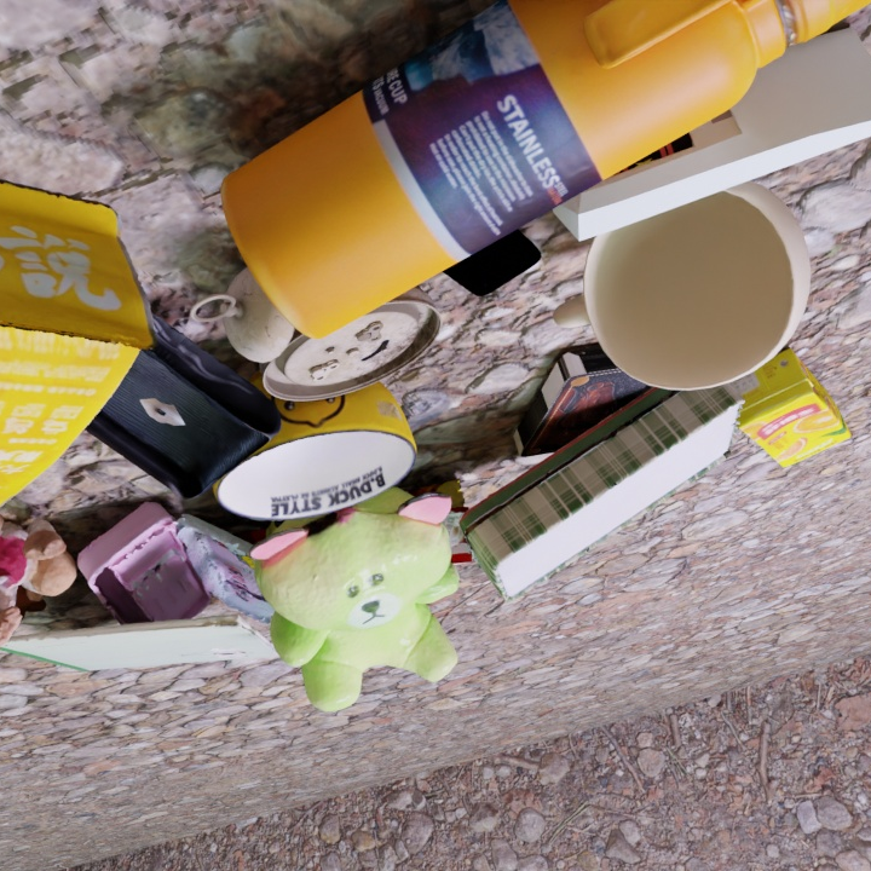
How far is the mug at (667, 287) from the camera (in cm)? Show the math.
Edge pixels: (557, 322), (803, 235)
Real size ≈ 12.9 cm
Size in pixels = √((803 − 557)² + (322 − 235)²) = 261 px
Focal length ≈ 1110 px
Distance = focal length × real size ÷ size in pixels = 1110 × 12.9 ÷ 261 = 54.9 cm
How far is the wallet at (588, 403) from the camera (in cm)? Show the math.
Edge pixels: (520, 454), (634, 379)
Real size ≈ 9.3 cm
Size in pixels = √((634 − 520)² + (454 − 379)²) = 136 px
Distance = focal length × real size ÷ size in pixels = 1110 × 9.3 ÷ 136 = 75.9 cm
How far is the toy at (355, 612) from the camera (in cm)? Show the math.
Edge pixels: (347, 508), (347, 708)
Real size ≈ 13.8 cm
Size in pixels = 708 − 508 = 200 px
Distance = focal length × real size ÷ size in pixels = 1110 × 13.8 ÷ 200 = 76.6 cm
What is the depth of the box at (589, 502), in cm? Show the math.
Edge pixels: (477, 563), (750, 380)
Real size ≈ 23.0 cm
Size in pixels = √((750 − 477)² + (563 − 380)²) = 329 px
Distance = focal length × real size ÷ size in pixels = 1110 × 23.0 ÷ 329 = 77.6 cm
